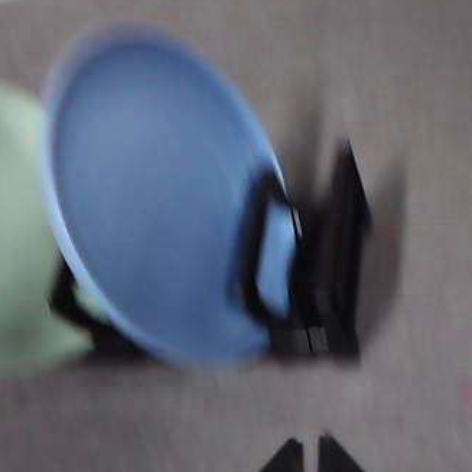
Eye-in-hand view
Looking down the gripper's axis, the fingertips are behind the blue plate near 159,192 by 27.9cm.
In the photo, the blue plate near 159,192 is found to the left of the gripper.
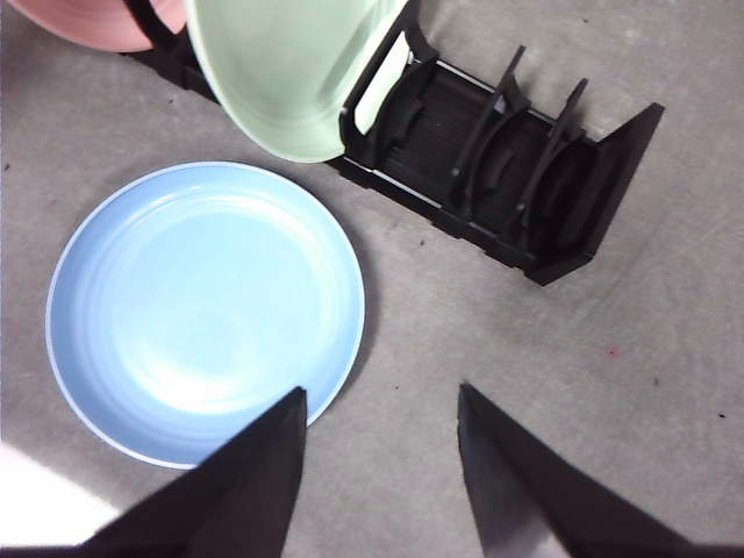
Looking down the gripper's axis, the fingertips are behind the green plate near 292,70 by 26.5cm.
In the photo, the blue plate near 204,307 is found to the left of the gripper.
